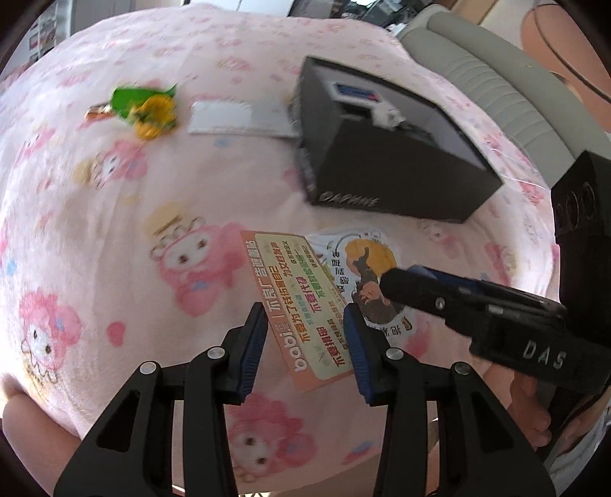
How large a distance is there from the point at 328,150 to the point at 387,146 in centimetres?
5.9

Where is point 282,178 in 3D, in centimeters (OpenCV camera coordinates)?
(-2.4, -7.8, 25.1)

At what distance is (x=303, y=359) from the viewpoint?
0.356 feet

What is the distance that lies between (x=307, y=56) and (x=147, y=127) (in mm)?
268

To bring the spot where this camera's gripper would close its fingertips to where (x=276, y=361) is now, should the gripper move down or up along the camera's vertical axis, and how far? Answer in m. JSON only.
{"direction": "down", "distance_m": 0.049}

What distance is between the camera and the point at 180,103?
0.849ft

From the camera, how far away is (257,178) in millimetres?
237

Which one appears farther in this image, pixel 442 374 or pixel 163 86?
pixel 163 86

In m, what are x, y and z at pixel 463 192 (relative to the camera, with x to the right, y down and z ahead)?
(0.229, -0.082, 0.273)

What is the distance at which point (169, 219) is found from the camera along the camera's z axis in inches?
7.05

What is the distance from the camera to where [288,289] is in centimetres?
13.2

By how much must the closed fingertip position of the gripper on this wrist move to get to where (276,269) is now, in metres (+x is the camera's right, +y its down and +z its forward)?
(-0.016, -0.023, 0.009)

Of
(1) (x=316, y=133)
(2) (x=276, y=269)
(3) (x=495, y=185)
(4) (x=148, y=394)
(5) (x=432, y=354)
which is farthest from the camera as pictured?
(3) (x=495, y=185)

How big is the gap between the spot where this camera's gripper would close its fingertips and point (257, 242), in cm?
5.4

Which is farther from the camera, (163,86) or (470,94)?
(470,94)

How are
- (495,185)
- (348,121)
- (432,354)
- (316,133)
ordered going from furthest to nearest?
(495,185) → (316,133) → (432,354) → (348,121)

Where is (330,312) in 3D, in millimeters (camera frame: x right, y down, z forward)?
(16, 37, 133)

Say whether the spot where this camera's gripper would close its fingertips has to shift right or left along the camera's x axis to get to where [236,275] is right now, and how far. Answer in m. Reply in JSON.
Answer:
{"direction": "left", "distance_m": 0.054}

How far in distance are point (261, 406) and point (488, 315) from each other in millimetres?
152

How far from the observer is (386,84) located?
1.120 feet

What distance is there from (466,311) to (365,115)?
0.877 ft

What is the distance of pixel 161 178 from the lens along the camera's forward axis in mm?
195

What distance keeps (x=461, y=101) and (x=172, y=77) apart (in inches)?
36.01

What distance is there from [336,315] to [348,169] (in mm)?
154

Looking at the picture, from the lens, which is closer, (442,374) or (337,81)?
(442,374)

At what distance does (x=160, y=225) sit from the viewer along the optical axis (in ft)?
0.569

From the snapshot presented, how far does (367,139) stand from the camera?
19.5cm
